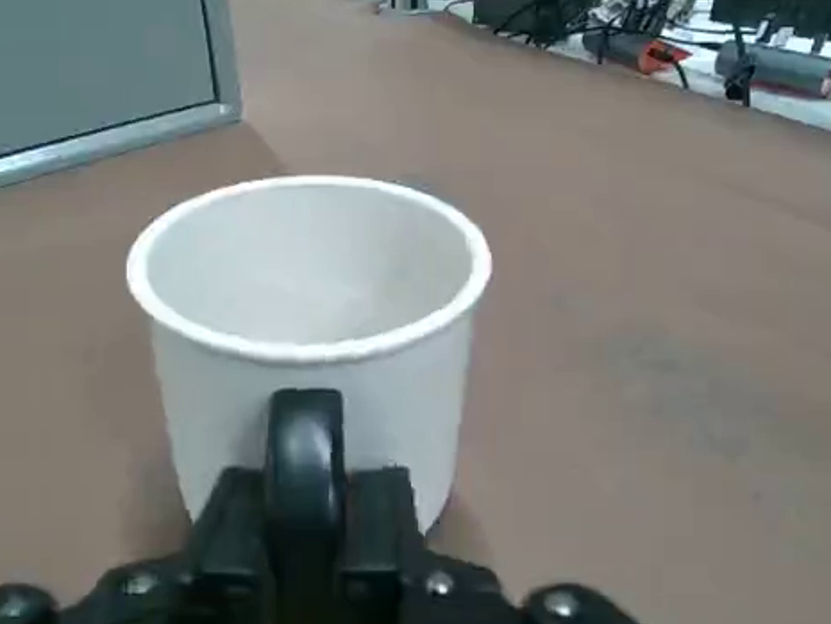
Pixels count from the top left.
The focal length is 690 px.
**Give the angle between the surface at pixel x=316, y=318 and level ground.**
around 74°

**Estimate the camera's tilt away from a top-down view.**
around 56°

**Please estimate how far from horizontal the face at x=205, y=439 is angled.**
around 87°

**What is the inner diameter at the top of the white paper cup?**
around 88 millimetres

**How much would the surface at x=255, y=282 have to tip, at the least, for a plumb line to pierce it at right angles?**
around 76°

